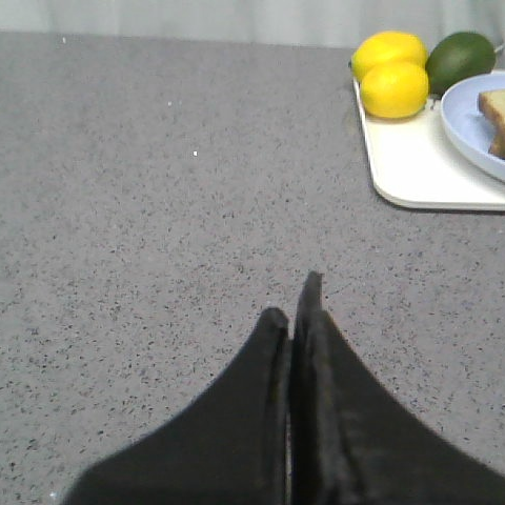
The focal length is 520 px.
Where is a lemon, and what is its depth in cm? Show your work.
Pixel: (387, 46)
Opposite edges: (350, 61), (423, 44)
Apparent span = sqrt((423 - 350)**2 + (61 - 44)**2) = 75 px
Real span ~ 7.9 cm
Distance = focal length * real span / apparent span = 520 * 7.9 / 75 = 54.8 cm
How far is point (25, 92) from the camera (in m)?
0.565
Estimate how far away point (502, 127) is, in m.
0.456
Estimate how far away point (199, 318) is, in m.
0.338
